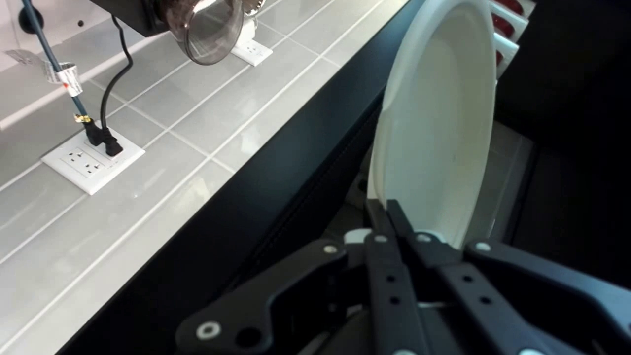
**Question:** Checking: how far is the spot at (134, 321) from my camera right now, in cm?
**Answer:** About 20.7 cm from the camera.

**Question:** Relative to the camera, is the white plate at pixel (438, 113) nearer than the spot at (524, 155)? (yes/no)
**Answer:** Yes

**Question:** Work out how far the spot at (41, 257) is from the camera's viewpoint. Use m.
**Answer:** Its depth is about 0.542 m.

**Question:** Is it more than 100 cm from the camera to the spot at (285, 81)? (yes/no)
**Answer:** No

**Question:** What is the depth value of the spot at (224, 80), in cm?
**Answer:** It's roughly 81.8 cm from the lens.

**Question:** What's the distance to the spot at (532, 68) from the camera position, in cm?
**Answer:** Around 76.9 cm.

